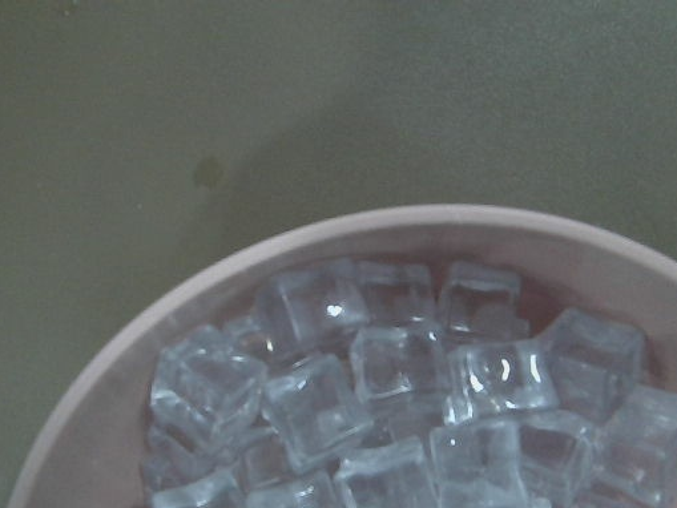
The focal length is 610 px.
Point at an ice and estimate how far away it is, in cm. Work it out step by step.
Location: (596, 353)
Endpoints: (573, 410), (602, 318)
Size in the image = sqrt((602 - 573)**2 + (410 - 318)**2) = 96 px
True size ~ 2.7 cm
Distance = focal length * true size / size in the image = 610 * 2.7 / 96 = 17.2 cm
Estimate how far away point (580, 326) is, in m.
0.166
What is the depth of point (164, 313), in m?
0.129
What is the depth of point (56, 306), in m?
0.227
